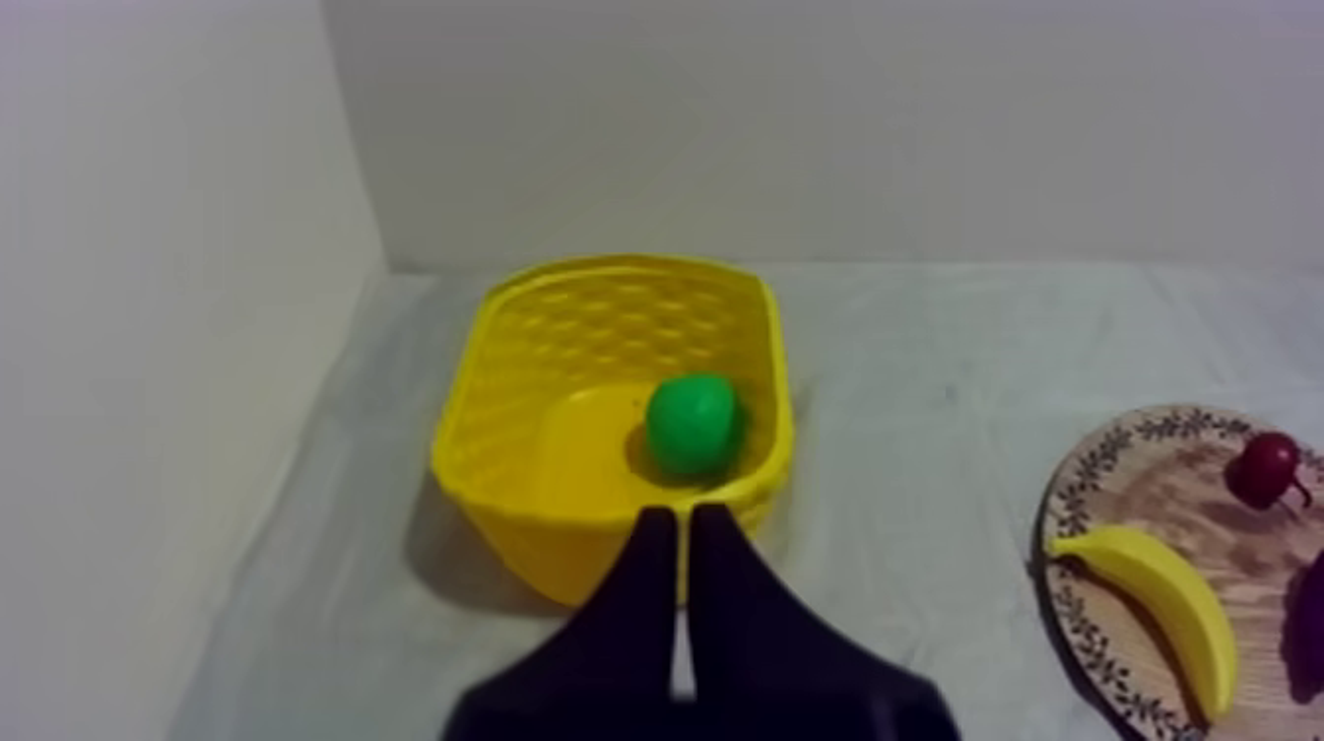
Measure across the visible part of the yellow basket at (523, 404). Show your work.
True size ≈ 19.4 cm
Edges: (431, 450), (789, 404)
Apparent size = √((789 - 431)² + (450 - 404)²) = 361 px
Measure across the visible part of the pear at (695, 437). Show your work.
True size ≈ 6.9 cm
Edges: (695, 375), (695, 479)
Apparent size = 479 - 375 = 104 px
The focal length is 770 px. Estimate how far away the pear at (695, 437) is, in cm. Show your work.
Depth = focal length · true size / apparent size = 770 · 6.9 / 104 = 51.1 cm
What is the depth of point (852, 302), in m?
0.662
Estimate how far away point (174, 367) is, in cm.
42.5
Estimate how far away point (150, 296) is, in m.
0.399
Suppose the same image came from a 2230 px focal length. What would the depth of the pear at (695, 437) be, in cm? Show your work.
Depth = focal length · true size / apparent size = 2230 · 6.9 / 104 = 148.0 cm
